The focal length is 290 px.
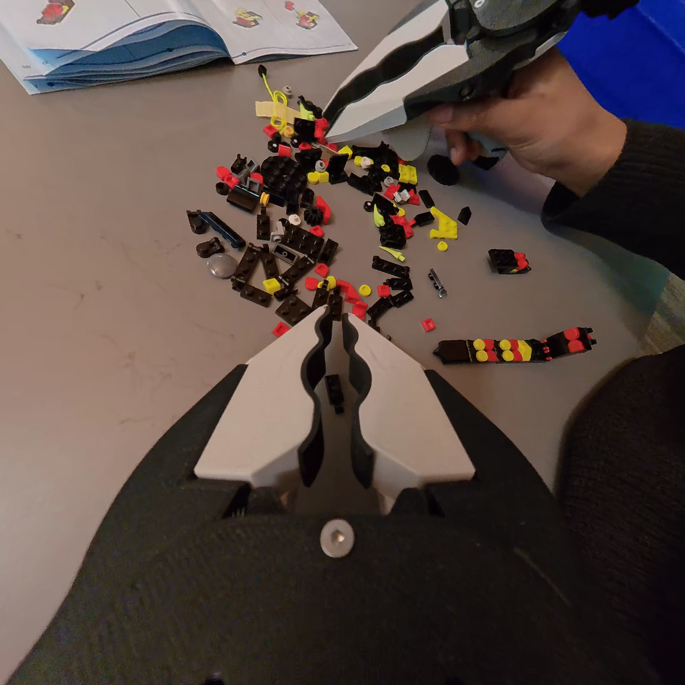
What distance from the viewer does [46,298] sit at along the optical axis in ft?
0.44

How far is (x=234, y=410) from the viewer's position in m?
0.08

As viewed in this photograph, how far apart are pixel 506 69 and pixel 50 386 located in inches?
11.33

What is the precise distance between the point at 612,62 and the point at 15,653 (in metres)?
0.60

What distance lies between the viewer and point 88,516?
11.6 centimetres

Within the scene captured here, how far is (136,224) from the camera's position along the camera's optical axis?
159mm

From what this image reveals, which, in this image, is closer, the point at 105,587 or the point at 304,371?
the point at 105,587

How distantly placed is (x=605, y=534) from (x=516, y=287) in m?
0.18

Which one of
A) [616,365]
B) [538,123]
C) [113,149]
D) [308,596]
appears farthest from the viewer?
[616,365]

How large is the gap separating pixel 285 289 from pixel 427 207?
5.93 inches

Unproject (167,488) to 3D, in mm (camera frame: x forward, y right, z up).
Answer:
(61, -37, -31)

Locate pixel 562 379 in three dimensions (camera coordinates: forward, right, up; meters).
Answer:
(0.230, 0.176, -0.030)

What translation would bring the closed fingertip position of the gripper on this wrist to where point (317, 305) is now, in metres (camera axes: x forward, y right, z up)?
(0.019, -0.015, 0.007)

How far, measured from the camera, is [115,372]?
0.13 meters

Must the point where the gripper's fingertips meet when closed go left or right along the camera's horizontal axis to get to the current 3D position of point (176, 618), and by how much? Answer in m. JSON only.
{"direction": "left", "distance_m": 0.024}

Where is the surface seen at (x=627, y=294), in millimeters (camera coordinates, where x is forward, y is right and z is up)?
(301, 298, 51)

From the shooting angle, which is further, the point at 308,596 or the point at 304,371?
the point at 304,371

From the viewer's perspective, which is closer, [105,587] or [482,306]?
[105,587]

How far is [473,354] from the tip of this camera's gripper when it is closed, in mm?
104

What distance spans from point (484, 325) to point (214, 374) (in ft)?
0.63

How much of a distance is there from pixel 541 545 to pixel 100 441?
0.16 metres

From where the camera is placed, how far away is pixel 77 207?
152mm

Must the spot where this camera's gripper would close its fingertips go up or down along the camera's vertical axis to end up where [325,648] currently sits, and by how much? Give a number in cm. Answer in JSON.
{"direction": "down", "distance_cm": 5.6}

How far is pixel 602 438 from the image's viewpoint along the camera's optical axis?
0.660ft

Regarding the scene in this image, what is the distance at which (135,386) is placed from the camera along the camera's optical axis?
13.5 cm

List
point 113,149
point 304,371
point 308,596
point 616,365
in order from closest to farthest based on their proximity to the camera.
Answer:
point 308,596, point 304,371, point 113,149, point 616,365

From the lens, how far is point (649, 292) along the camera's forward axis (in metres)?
0.32
